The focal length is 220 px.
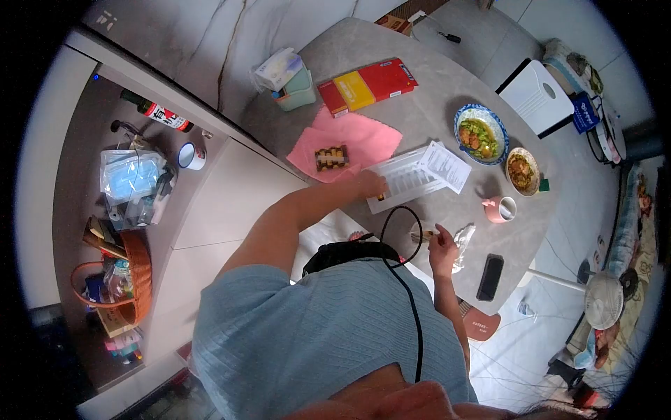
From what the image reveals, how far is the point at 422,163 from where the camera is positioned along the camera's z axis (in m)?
0.655

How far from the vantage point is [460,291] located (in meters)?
0.648

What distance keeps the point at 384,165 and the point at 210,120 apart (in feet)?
1.698

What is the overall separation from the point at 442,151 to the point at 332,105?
1.327 feet

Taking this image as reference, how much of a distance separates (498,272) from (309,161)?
2.536ft

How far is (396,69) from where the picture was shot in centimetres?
66.4

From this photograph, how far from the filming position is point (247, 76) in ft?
1.861

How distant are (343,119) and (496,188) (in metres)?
0.605

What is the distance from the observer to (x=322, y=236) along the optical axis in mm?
1429

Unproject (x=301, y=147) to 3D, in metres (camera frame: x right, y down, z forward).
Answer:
(-0.143, -0.231, 0.689)

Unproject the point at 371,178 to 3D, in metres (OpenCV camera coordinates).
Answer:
(0.073, -0.099, 0.558)

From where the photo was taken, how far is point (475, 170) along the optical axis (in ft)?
2.132

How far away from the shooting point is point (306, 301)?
24.5cm

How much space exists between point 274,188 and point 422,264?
544 mm

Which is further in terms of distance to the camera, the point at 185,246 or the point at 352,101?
the point at 352,101

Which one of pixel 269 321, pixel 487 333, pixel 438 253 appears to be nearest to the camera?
pixel 269 321

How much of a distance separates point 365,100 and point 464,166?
16.11 inches

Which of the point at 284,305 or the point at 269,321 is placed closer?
the point at 269,321

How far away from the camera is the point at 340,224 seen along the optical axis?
1466mm

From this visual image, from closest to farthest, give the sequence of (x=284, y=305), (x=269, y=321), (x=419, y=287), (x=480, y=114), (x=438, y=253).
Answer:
(x=269, y=321)
(x=284, y=305)
(x=419, y=287)
(x=438, y=253)
(x=480, y=114)

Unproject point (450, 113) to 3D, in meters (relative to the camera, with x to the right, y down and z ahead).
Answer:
(0.396, -0.380, 0.667)

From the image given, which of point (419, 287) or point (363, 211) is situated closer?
point (419, 287)

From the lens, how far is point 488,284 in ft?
2.063
